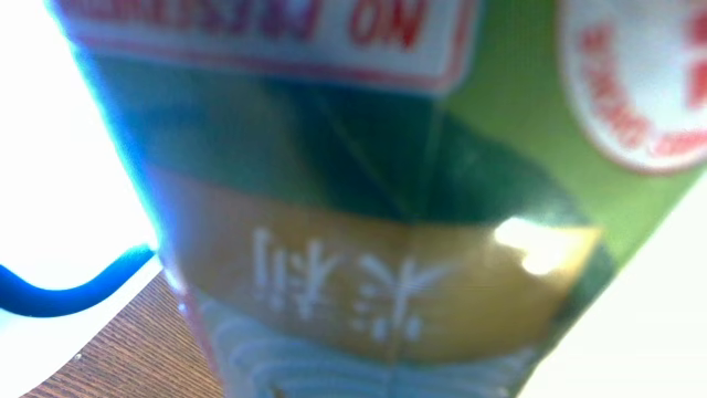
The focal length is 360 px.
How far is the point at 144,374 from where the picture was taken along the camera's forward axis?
0.18 meters

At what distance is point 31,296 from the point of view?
83 millimetres

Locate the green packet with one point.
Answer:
(365,155)

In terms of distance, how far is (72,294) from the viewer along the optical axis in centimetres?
9.0

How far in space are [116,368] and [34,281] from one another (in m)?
0.11

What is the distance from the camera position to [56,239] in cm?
8.8

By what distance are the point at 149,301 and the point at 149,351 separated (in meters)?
0.03

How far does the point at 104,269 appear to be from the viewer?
0.321ft

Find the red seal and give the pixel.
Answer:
[640, 90]

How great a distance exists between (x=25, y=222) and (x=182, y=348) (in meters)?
0.15

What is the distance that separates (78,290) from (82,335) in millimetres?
12

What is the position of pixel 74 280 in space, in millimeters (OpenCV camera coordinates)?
(-71, 21, 91)

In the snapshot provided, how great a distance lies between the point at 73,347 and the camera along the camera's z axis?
0.304ft

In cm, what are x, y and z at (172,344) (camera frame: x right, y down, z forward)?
(-9.9, 8.2, 19.8)

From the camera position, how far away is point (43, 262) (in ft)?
0.28

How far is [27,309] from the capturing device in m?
0.08
